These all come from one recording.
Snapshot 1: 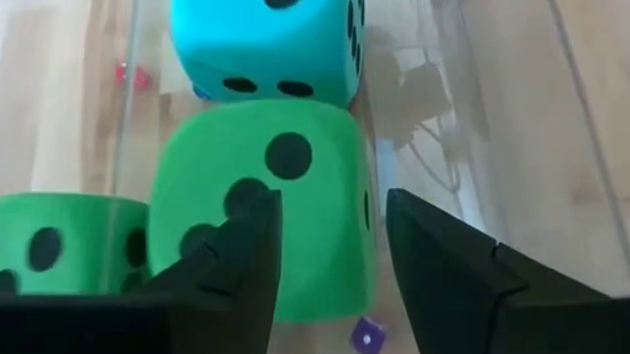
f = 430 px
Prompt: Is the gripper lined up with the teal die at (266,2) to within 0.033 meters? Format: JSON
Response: {"result": false}

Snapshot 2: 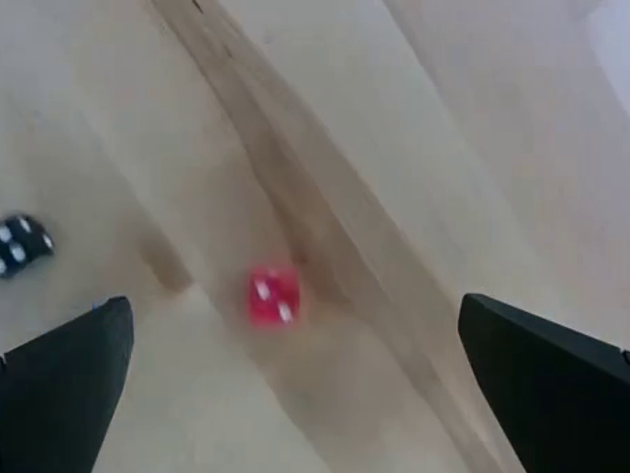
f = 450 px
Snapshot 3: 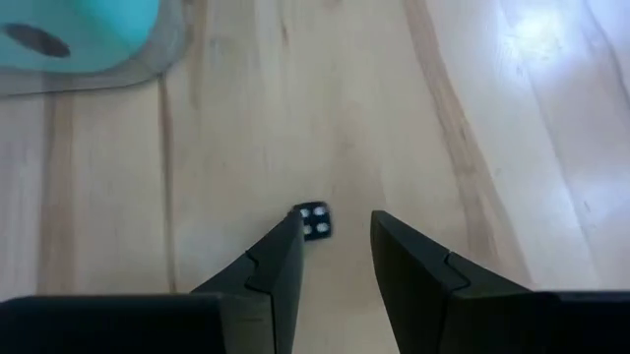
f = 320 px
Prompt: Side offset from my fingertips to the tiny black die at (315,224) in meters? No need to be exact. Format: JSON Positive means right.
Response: {"right_m": -0.01}

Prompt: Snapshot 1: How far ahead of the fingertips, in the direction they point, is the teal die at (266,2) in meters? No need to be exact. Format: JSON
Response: {"result_m": 0.09}

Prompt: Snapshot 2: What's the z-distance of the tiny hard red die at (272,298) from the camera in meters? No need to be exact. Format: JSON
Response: {"result_m": 0.13}

